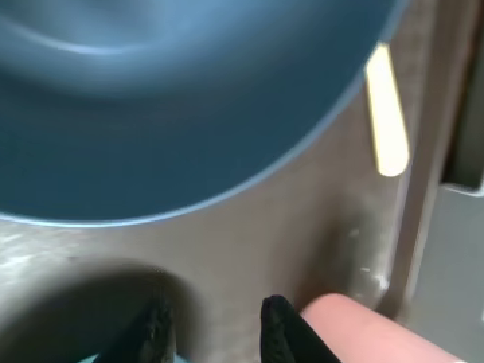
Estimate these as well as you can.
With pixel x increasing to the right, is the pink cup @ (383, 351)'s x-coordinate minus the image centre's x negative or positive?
positive

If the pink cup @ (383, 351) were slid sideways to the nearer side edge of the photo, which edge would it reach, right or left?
right

